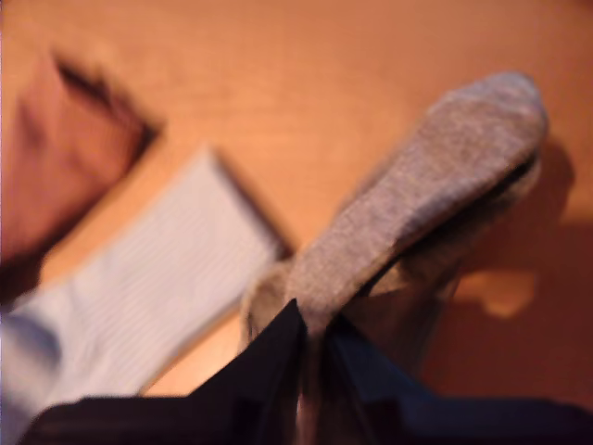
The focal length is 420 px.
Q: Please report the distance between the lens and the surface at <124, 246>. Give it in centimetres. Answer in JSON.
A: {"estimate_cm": 21.3}
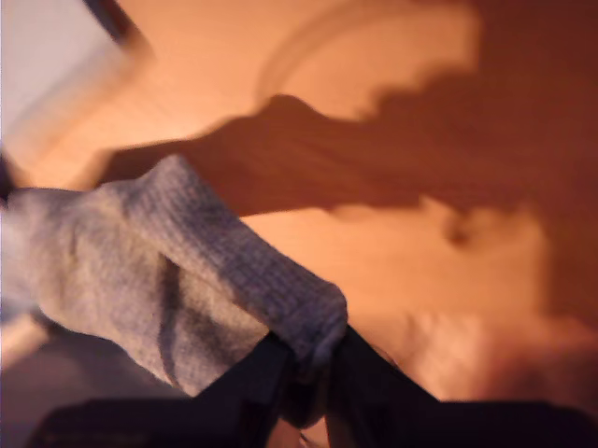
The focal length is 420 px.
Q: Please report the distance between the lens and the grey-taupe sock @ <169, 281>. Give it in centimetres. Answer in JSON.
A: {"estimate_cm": 14.2}
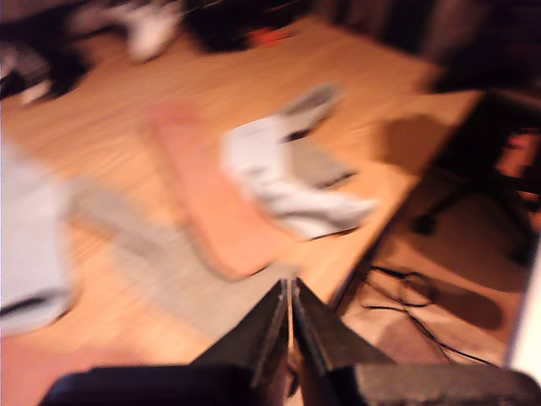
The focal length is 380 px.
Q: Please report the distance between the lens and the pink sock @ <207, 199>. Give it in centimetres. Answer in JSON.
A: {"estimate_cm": 35.5}
